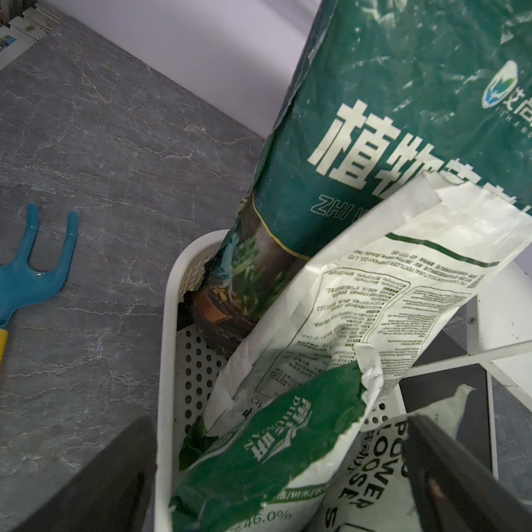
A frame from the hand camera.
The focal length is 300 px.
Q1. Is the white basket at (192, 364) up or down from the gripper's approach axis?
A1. down

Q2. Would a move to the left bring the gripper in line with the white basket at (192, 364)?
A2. yep

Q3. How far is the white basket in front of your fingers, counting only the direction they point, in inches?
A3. 6.5

